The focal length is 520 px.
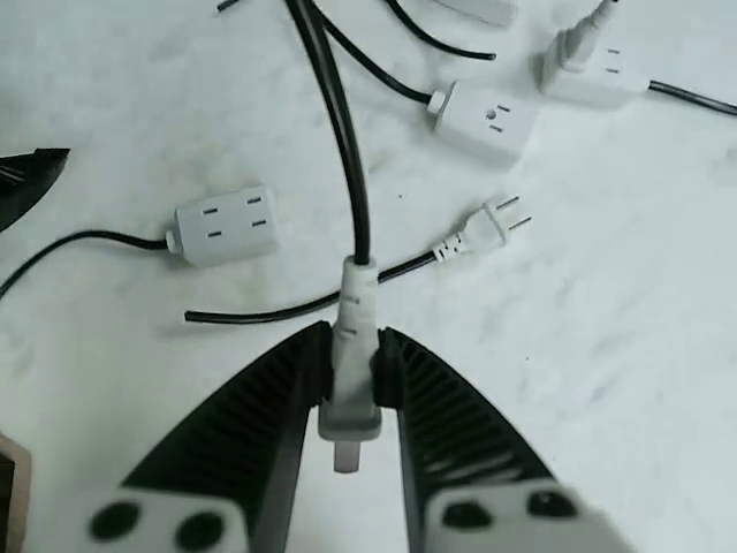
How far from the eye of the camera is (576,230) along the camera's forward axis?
0.276 m

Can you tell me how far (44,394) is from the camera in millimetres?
252

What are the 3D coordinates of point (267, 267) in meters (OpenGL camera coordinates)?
(-0.049, 0.001, -0.270)

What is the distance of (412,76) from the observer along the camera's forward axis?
29.9 cm

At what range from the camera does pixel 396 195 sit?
28.0 cm

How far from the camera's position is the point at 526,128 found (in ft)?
0.884

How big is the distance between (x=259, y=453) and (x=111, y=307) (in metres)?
0.205

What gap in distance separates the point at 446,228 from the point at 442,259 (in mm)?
19

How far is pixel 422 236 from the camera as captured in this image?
0.274 metres

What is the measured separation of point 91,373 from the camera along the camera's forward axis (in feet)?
0.835

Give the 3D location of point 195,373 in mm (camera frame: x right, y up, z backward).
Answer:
(-82, -51, -255)

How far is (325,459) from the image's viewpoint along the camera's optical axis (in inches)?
9.69

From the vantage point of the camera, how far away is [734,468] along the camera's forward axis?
247 millimetres

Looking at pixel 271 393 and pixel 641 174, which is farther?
pixel 641 174

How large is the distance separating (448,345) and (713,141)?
0.620ft

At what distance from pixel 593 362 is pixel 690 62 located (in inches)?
7.36

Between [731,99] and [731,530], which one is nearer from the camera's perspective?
[731,530]

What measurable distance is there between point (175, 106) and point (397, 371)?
0.240 meters

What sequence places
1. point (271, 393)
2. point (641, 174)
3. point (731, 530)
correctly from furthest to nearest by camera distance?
point (641, 174) > point (731, 530) > point (271, 393)

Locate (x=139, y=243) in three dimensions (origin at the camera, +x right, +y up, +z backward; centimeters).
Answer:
(-11.4, 1.3, -26.9)

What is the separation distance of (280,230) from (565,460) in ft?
0.588

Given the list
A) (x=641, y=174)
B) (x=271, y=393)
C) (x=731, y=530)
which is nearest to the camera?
(x=271, y=393)

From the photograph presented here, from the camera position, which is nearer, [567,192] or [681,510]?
[681,510]
